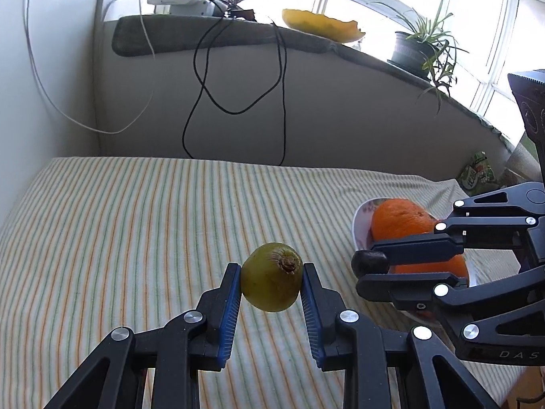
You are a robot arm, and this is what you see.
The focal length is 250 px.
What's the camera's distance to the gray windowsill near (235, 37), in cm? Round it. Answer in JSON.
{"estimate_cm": 36}
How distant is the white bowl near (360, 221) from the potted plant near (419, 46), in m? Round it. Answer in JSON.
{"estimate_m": 0.53}
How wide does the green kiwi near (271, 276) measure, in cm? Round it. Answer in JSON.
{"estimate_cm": 3}
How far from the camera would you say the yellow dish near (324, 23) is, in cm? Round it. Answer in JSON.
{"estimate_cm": 39}
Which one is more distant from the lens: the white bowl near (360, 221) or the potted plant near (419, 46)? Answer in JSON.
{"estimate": "potted plant"}
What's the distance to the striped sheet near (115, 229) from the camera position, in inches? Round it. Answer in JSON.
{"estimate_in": 8}
